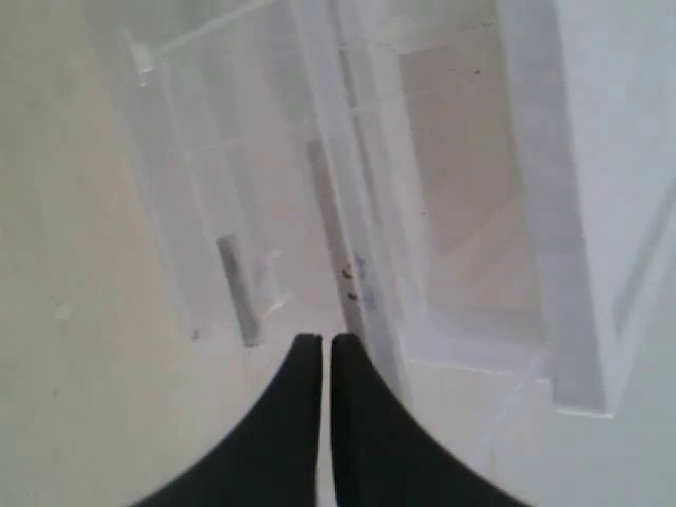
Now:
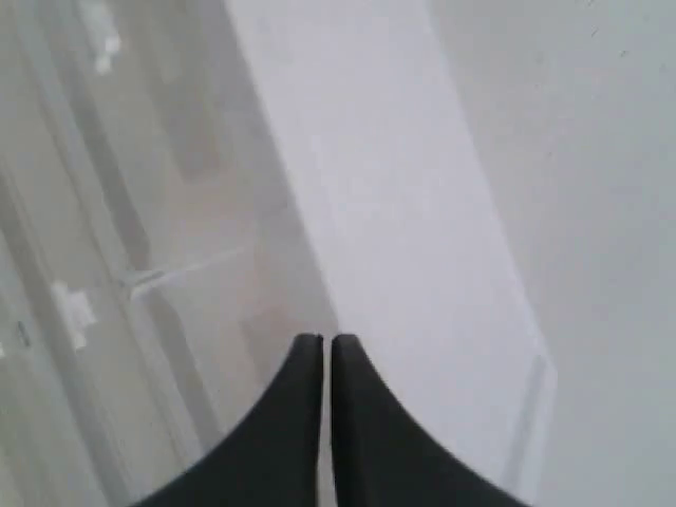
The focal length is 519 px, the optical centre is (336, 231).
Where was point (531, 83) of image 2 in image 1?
out of view
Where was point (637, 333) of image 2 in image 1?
out of view
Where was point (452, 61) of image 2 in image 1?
out of view
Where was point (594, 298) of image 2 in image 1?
out of view
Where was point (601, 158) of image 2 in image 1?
out of view
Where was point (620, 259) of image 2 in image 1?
out of view
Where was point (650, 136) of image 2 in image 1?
out of view
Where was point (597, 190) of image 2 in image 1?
out of view
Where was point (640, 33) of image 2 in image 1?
out of view
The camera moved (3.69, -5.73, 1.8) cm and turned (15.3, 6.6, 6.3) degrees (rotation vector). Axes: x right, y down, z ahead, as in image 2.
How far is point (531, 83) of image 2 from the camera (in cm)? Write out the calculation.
In image 1: out of view, so can't triangulate
Depth ≈ 50.8 cm
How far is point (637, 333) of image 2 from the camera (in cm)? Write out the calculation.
In image 1: out of view, so can't triangulate
Depth ≈ 46.6 cm
